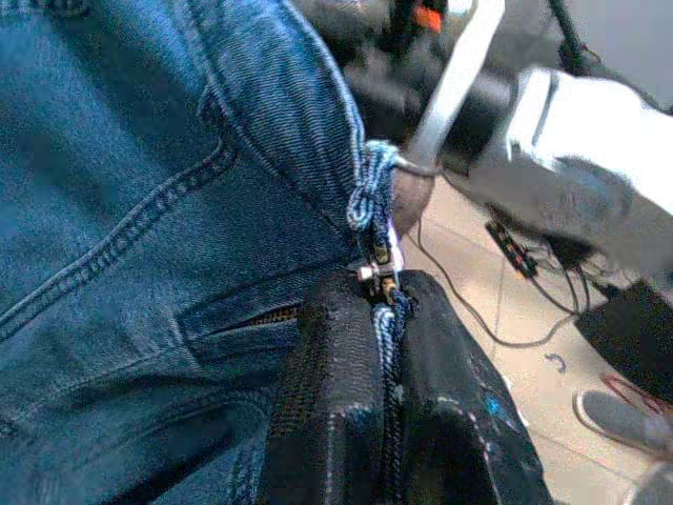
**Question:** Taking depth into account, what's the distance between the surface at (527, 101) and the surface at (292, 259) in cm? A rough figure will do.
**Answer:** About 11 centimetres.

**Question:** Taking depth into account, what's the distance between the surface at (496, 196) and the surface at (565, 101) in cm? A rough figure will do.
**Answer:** About 5 centimetres.

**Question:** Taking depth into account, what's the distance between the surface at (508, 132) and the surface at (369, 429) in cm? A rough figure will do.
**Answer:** About 14 centimetres.

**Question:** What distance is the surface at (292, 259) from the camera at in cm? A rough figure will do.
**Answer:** About 13 centimetres.

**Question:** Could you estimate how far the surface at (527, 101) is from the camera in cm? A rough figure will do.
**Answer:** About 17 centimetres.

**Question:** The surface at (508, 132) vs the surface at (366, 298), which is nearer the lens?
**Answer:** The surface at (366, 298).

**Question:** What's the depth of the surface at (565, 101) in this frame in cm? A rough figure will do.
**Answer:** About 17 centimetres.

